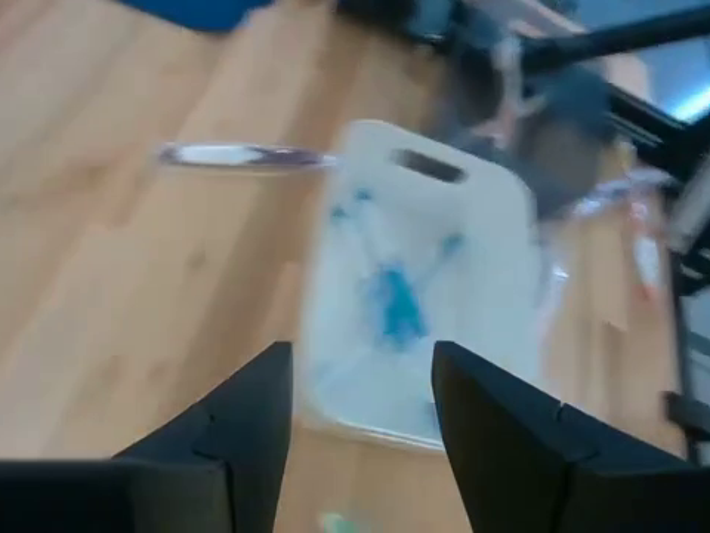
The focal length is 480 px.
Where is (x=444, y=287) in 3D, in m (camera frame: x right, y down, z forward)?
(0.069, 0.017, 0.377)

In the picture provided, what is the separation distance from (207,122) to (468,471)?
1.125 feet

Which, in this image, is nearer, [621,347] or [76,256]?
[76,256]

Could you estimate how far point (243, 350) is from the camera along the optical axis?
0.304 m

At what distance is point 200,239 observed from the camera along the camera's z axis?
0.324 metres

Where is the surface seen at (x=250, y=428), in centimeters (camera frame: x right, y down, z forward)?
(-1.4, 2.2, 6.4)

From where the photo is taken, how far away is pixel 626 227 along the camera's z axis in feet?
1.648

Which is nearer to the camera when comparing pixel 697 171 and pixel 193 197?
pixel 193 197

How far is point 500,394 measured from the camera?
79 millimetres

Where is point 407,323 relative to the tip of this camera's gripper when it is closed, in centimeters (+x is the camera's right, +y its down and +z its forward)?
(3.2, 2.0, 22.7)

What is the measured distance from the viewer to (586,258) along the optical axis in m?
0.461

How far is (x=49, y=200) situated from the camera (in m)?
0.295

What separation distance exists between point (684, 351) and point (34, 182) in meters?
0.552

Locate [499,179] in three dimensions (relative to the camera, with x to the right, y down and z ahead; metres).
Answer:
(0.101, -0.061, 0.343)

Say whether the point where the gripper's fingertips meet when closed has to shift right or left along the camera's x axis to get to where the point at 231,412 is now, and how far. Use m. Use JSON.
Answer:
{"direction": "left", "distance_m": 0.022}

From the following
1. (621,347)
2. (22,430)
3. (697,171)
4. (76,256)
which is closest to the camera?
(22,430)

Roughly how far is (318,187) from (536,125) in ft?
0.797

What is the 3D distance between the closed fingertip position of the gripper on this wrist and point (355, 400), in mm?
215

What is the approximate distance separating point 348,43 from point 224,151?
191 mm

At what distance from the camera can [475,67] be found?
483 millimetres

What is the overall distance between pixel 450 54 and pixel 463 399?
469 mm

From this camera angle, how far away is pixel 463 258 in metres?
0.386

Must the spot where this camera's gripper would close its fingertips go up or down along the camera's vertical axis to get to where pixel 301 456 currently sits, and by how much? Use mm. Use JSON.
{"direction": "down", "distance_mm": 96}

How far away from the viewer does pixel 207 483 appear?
0.157 feet

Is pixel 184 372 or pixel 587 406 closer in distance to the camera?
pixel 184 372

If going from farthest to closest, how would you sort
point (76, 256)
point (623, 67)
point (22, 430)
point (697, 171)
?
point (623, 67) → point (697, 171) → point (76, 256) → point (22, 430)

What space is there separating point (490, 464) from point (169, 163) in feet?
1.053
